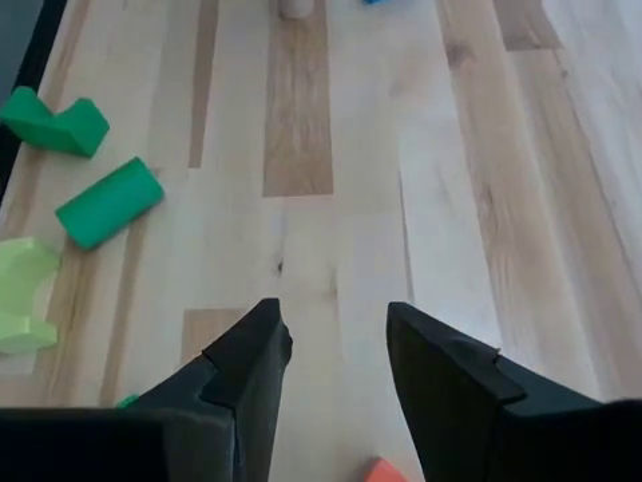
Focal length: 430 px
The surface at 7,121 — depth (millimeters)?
284 mm.

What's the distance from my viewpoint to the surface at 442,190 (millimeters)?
279 mm.

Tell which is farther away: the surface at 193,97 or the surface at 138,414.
The surface at 193,97.

